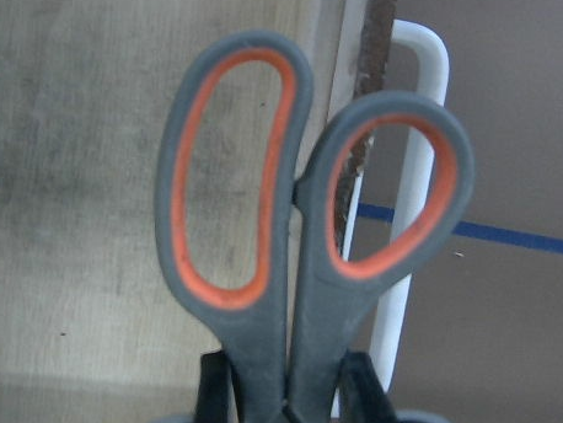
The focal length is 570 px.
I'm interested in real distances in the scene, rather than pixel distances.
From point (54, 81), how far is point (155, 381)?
144 millimetres

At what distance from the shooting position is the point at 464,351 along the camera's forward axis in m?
0.409

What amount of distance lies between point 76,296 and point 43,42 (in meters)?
0.113

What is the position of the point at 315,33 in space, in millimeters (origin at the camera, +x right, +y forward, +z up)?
(13, 219, 69)

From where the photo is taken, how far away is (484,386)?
0.415 metres

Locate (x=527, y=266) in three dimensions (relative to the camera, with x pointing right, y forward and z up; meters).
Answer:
(0.167, 0.402, -0.037)

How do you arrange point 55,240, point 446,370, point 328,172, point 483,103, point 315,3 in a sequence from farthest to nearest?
point 446,370 > point 483,103 > point 55,240 > point 315,3 > point 328,172

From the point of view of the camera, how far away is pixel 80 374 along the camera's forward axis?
0.262 m

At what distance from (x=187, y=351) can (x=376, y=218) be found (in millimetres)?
171

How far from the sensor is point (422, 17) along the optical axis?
368 millimetres

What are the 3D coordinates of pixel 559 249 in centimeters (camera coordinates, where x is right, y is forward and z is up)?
(18.8, 40.2, -2.5)

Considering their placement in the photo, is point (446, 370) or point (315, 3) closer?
point (315, 3)

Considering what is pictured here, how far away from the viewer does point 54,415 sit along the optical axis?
0.263 m

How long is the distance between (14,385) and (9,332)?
26mm

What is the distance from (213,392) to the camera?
136 millimetres

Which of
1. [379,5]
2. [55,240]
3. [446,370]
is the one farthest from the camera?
[446,370]

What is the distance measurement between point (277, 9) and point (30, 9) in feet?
0.344

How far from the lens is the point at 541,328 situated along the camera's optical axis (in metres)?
0.411

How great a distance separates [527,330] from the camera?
0.410 meters

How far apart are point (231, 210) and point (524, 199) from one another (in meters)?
0.229

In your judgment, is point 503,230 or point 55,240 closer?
point 55,240

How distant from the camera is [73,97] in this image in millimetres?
237

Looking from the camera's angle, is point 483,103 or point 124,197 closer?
point 124,197
